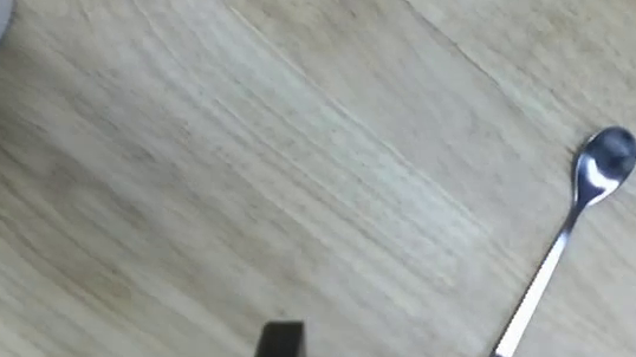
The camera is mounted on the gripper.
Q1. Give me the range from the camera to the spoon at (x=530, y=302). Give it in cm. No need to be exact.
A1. approx. 37 centimeters

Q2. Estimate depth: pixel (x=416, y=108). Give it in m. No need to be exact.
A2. approx. 0.37 meters

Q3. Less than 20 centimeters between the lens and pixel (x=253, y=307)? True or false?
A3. false

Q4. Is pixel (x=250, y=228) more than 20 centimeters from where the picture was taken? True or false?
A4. true

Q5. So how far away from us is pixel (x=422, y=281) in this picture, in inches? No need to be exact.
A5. approx. 14 inches

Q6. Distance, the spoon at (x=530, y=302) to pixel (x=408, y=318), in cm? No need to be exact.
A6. approx. 5 centimeters

